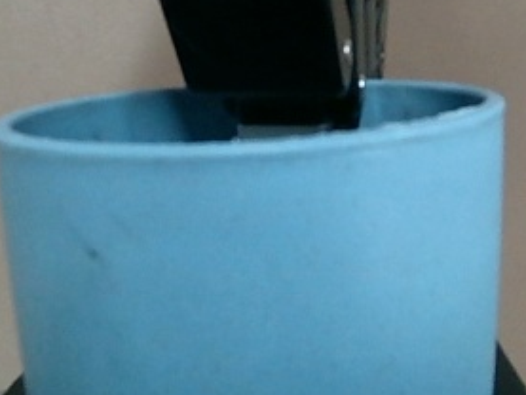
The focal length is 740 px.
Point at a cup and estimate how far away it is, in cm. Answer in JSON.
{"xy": [259, 318], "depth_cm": 8.8}
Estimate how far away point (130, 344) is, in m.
0.089
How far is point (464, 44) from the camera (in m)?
0.543
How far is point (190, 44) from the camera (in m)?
0.137
